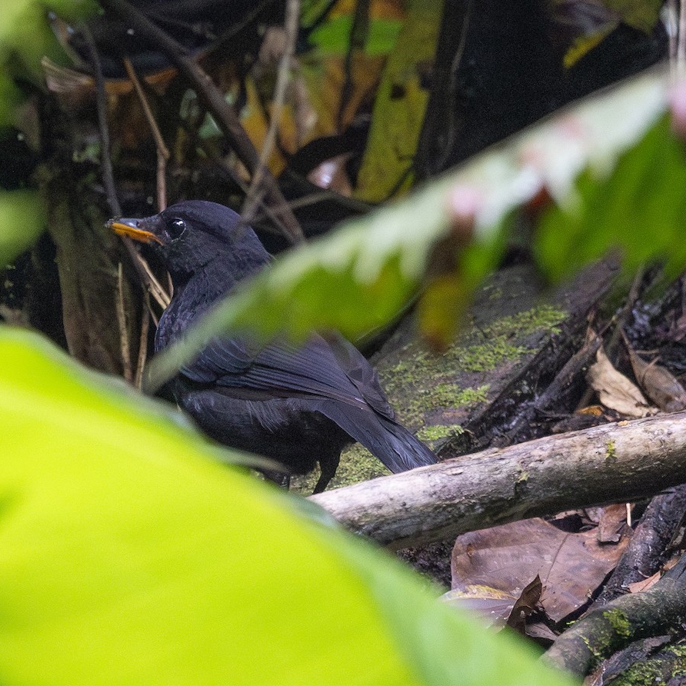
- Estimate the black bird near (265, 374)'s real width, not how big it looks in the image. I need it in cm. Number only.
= 8.0
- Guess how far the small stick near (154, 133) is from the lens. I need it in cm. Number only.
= 71.4
